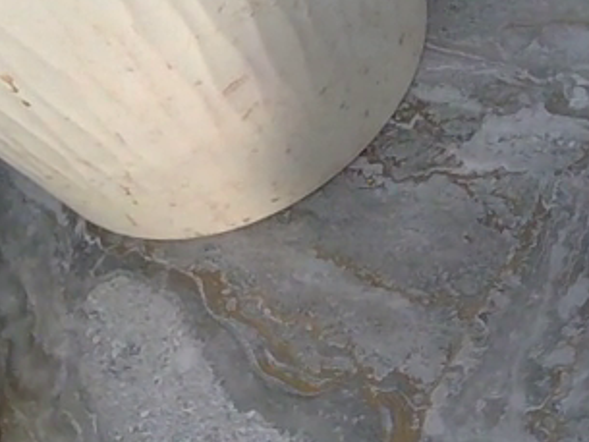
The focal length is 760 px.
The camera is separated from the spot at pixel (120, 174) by 28.2 centimetres.
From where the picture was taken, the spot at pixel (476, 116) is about 32.2 centimetres away.
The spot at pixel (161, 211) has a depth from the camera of 31.3 centimetres.
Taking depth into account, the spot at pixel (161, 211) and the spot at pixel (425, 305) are 11.4 centimetres apart.
